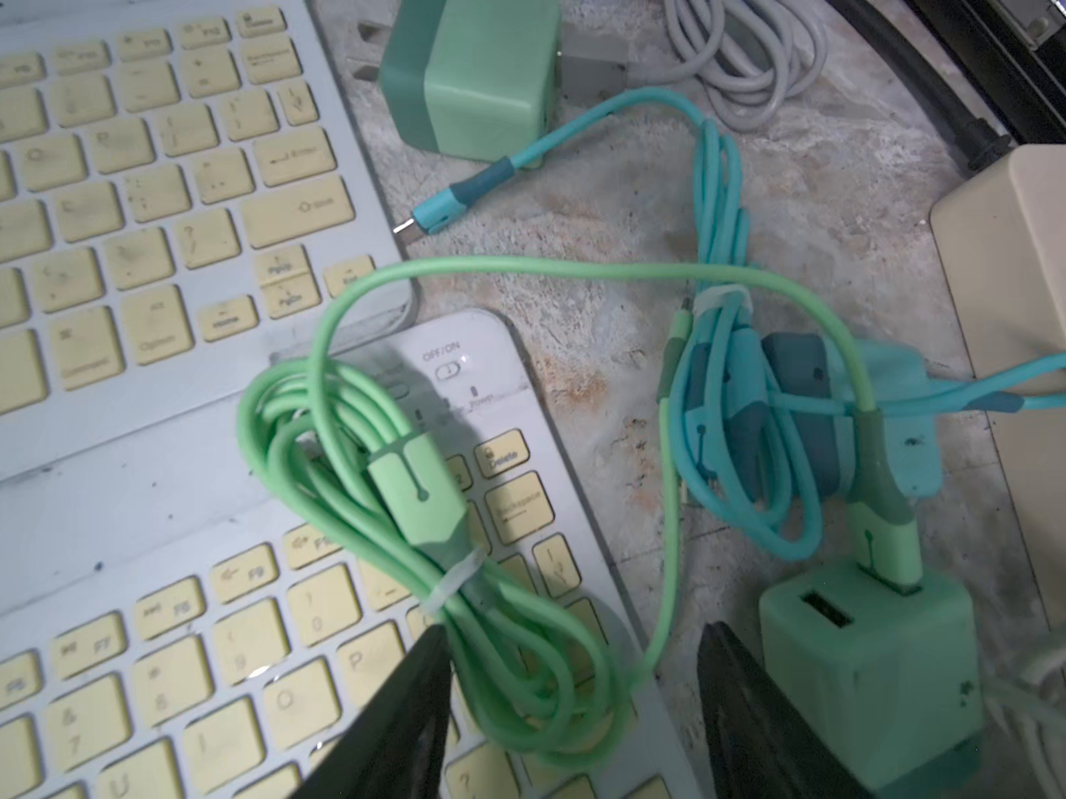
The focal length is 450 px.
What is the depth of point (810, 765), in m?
0.061
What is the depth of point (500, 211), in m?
0.146
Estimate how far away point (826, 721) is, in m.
0.098
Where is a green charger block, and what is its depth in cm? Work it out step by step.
Position in the image: (470, 54)
Opposite edges: (380, 80), (555, 80)
Apparent span = 555 − 380 = 175 px
Actual span ≈ 4.8 cm
Distance = focal length × actual span ÷ apparent span = 450 × 4.8 ÷ 175 = 12.3 cm
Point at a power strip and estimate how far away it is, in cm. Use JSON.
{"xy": [1047, 251], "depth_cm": 13.6}
